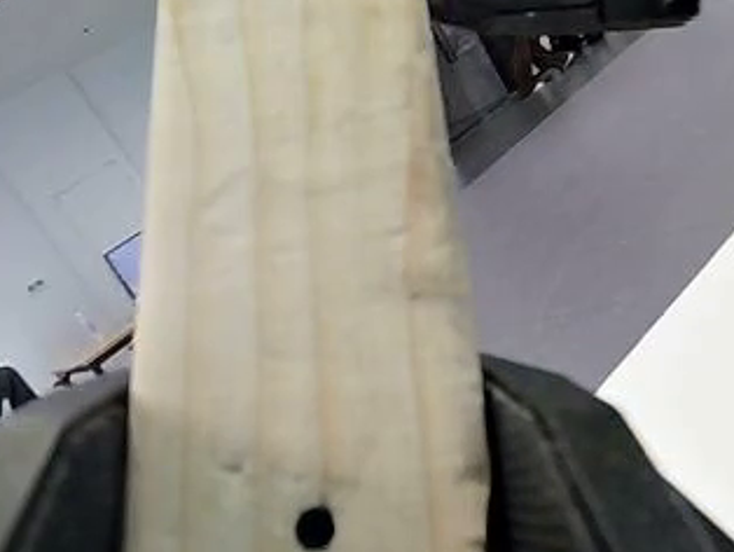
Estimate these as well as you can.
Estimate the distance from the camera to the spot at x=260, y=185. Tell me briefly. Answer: It's about 8.7 cm away.
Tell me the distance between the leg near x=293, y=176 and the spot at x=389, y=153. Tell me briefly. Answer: Looks like 1.2 cm.
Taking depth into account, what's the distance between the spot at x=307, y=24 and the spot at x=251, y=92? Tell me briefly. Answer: 1.2 cm or so.
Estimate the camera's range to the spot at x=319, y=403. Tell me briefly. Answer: Approximately 7.7 cm.
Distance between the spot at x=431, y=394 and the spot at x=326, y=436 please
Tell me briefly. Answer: Just about 1.2 cm.
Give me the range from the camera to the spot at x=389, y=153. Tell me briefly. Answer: It's roughly 9.0 cm from the lens.
